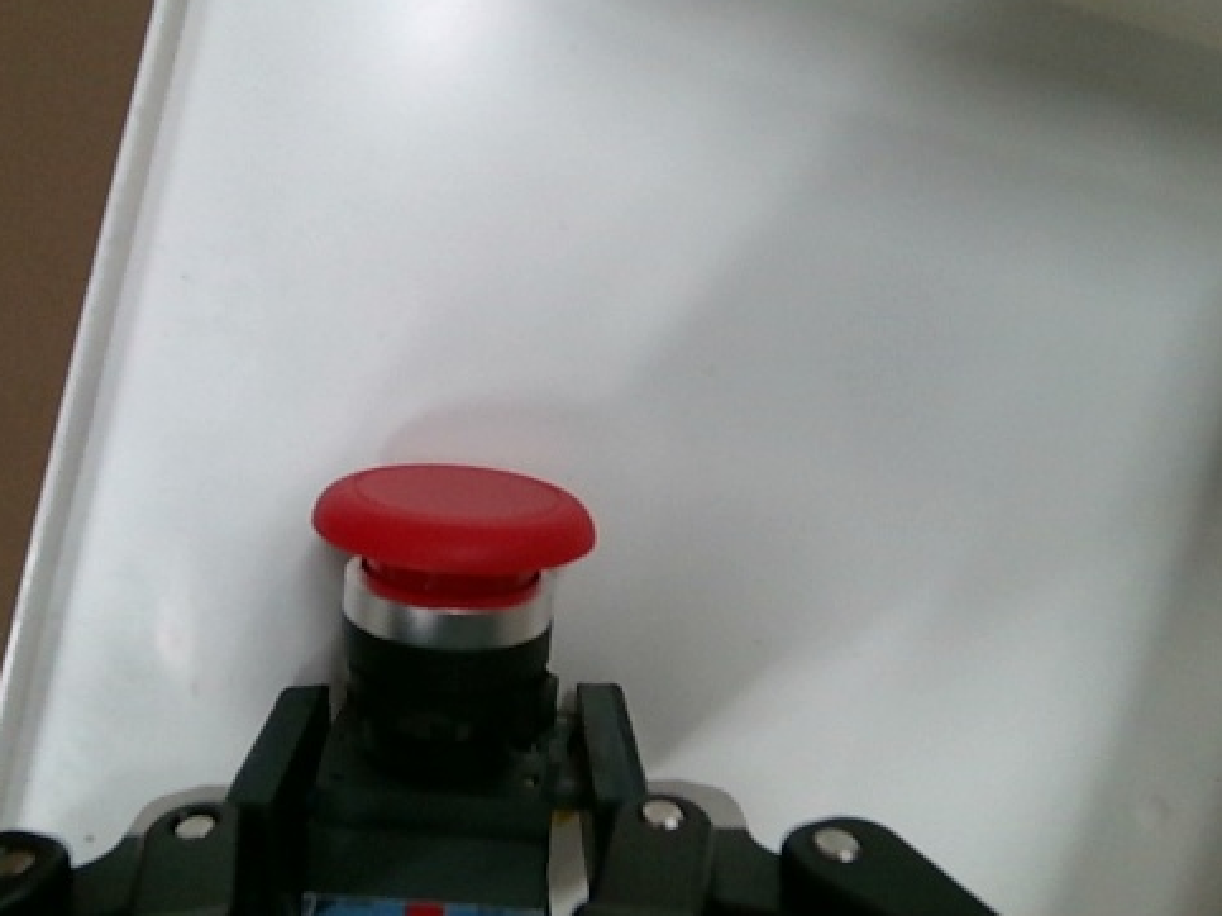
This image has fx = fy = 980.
Tip to tip, the red button measures about 37 millimeters.
The red button has a depth from the camera of 123 millimeters.
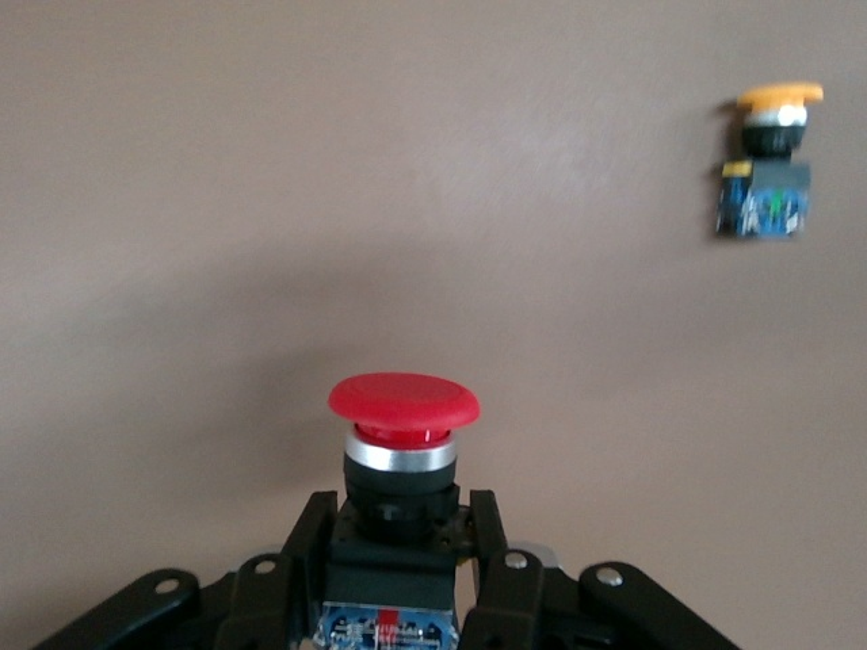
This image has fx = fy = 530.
The red button has a depth from the camera of 125 millimeters.
